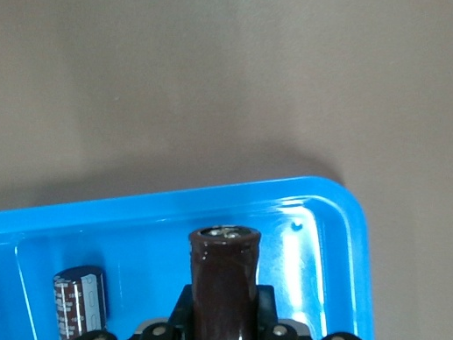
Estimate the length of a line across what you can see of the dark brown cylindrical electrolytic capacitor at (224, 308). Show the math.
Physical size ≈ 2.6 cm
Opposite edges: (193, 308), (258, 308)
Size in the image = 258 - 193 = 65 px
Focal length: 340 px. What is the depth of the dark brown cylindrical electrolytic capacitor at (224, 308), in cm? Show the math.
Depth = focal length * physical size / size in the image = 340 * 2.6 / 65 = 13.6 cm
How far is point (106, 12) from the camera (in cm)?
21.7
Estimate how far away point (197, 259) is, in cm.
13.3
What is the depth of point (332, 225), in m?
0.220
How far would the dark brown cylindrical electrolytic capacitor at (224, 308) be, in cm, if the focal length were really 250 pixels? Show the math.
Depth = focal length * physical size / size in the image = 250 * 2.6 / 65 = 10.0 cm
